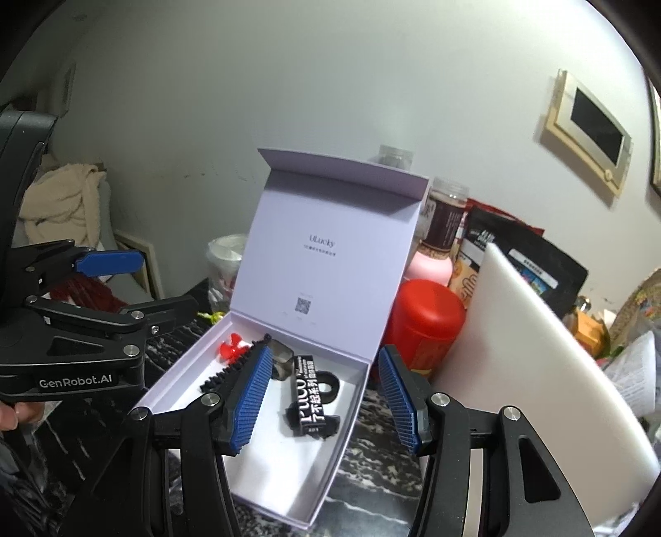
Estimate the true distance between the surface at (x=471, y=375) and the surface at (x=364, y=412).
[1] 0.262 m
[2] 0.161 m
[2]
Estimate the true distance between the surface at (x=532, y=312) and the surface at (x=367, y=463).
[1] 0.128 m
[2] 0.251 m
[2]
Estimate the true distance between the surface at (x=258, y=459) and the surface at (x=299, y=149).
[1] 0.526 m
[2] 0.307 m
[1]
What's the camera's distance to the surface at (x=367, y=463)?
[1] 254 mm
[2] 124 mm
[1]
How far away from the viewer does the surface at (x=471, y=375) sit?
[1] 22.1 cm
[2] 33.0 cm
[1]
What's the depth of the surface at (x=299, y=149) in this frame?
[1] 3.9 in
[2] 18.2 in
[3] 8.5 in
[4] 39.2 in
[2]
